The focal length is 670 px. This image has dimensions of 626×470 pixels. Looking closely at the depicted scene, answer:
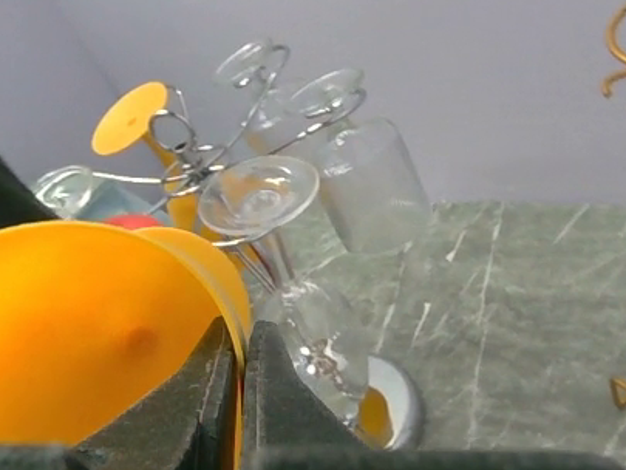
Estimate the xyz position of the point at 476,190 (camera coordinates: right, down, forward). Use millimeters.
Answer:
(193, -52, 811)

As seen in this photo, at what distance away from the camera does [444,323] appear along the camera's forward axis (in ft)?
2.30

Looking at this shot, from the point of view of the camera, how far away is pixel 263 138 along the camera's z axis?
0.47 m

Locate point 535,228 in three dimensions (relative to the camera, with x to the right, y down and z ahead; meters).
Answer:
(0.242, -0.007, 0.749)

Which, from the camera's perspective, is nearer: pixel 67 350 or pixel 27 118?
pixel 67 350

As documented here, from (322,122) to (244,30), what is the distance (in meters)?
0.43

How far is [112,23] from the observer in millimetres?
908

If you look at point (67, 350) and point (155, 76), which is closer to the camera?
point (67, 350)

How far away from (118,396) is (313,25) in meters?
0.66

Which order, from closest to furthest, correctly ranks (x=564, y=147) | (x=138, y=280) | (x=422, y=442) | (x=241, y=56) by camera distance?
(x=138, y=280), (x=241, y=56), (x=422, y=442), (x=564, y=147)

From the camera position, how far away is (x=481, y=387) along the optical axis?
0.63 m

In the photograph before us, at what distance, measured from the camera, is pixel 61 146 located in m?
0.95

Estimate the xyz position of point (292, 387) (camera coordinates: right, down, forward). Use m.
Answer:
(-0.003, 0.023, 0.101)

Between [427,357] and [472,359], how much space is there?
45mm

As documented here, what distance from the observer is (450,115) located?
0.75m

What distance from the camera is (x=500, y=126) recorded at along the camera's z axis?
0.73 m

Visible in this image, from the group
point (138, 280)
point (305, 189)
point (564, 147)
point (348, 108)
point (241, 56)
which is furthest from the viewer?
point (564, 147)

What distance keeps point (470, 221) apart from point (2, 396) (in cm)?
69.9

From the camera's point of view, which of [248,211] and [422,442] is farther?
[422,442]

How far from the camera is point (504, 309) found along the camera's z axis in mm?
684

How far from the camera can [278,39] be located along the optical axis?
792 mm

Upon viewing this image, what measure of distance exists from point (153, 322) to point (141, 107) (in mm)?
402

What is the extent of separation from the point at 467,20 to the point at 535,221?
235mm
